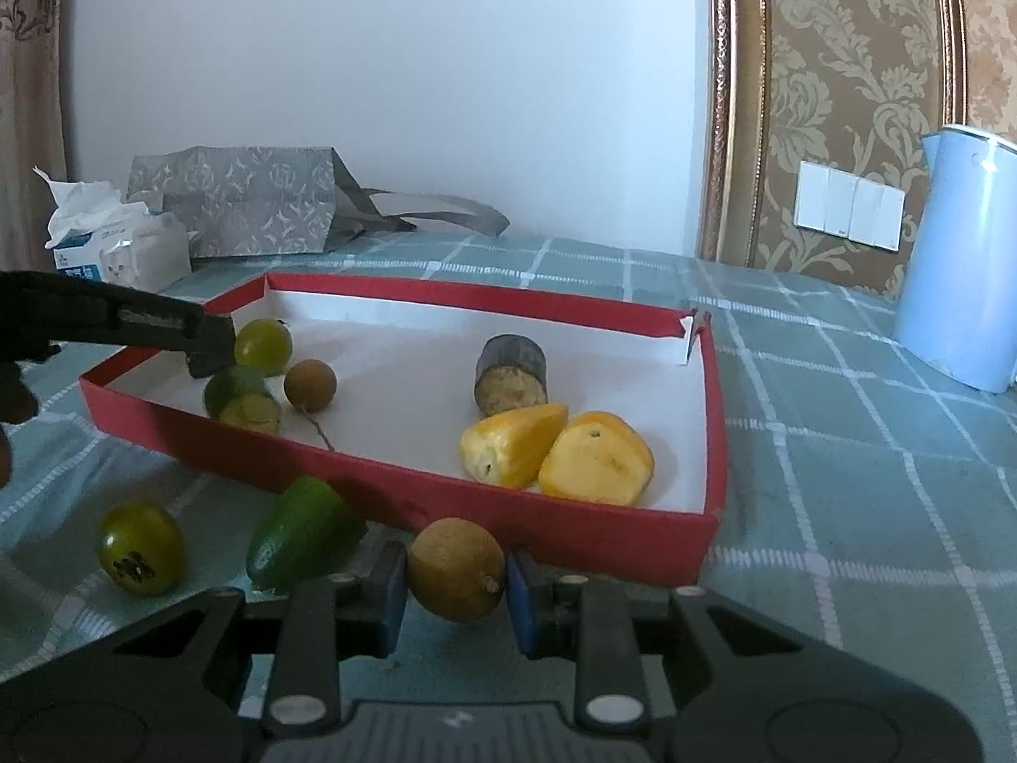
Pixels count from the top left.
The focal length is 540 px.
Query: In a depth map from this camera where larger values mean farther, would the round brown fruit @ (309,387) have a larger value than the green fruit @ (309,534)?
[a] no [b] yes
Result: [b] yes
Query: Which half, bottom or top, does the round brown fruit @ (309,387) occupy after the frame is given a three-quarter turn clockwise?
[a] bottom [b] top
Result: [a] bottom
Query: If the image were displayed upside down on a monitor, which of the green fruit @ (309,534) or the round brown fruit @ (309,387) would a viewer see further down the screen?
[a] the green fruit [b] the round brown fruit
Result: [b] the round brown fruit
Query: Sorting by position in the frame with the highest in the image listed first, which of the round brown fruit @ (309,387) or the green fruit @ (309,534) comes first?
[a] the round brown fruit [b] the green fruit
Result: [a] the round brown fruit
